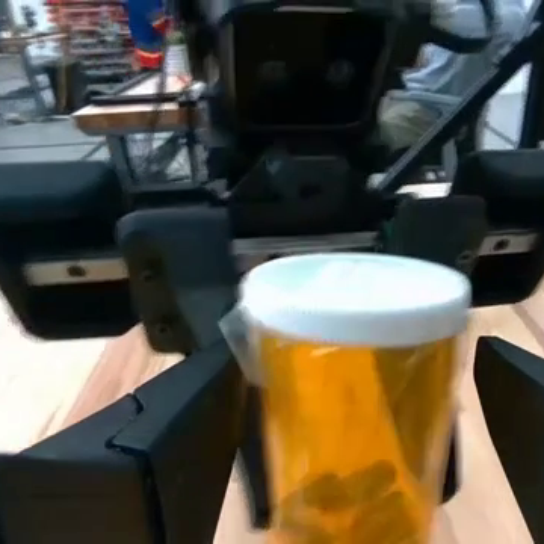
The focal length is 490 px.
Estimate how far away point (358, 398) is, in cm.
8.3
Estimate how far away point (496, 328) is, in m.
0.452
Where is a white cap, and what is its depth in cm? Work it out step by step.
Position in the image: (346, 299)
Edge pixels: (240, 291), (469, 306)
Size in pixels = sqrt((469 - 240)^2 + (306 - 291)^2) = 229 px
Physical size ≈ 4.2 cm
Distance = focal length * physical size / size in pixels = 490 * 4.2 / 229 = 9.0 cm
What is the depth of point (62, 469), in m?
0.043
